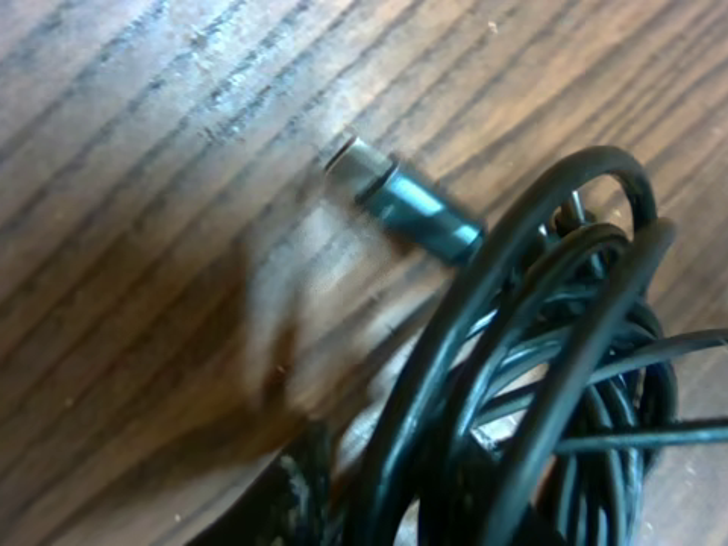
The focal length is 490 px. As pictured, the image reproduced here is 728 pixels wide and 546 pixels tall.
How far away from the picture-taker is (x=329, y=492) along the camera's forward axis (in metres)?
0.108

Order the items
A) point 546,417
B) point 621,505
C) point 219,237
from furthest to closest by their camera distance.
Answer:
point 621,505 → point 219,237 → point 546,417

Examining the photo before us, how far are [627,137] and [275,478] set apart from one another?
0.111 metres

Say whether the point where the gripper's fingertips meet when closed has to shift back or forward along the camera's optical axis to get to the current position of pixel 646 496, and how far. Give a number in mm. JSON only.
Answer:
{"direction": "forward", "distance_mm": 49}

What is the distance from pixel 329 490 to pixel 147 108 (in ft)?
0.274

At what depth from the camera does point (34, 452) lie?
3.43 inches

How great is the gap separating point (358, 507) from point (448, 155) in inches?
2.74

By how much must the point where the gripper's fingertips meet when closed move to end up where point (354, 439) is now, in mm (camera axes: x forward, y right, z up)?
(12, -7, -2)

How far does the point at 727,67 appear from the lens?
0.416 ft

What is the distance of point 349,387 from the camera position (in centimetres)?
10.5

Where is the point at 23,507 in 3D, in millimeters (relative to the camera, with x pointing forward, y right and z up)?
(88, -59, -41)

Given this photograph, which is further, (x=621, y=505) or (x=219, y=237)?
(x=621, y=505)

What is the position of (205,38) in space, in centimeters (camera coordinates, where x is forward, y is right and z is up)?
(8.5, -2.7, 4.0)

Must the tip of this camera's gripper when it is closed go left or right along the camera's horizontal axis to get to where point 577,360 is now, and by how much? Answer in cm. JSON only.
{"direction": "right", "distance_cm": 2.6}

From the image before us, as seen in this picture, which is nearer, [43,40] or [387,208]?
[43,40]

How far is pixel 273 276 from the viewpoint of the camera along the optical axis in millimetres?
96

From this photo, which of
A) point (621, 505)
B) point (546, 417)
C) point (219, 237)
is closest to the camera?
point (546, 417)

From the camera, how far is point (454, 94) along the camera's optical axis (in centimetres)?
10.2

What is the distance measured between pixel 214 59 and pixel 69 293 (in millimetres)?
47

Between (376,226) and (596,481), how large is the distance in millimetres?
82

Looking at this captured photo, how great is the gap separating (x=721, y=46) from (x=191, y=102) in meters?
0.134

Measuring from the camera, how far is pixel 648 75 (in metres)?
0.118

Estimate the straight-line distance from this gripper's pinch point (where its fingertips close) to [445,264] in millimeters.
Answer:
40

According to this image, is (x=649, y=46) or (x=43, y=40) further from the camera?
(x=649, y=46)

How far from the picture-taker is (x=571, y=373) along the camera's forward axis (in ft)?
0.224

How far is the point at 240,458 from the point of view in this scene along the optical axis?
3.93 inches

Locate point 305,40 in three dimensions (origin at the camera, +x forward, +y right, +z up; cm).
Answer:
(9.0, -1.1, 4.2)
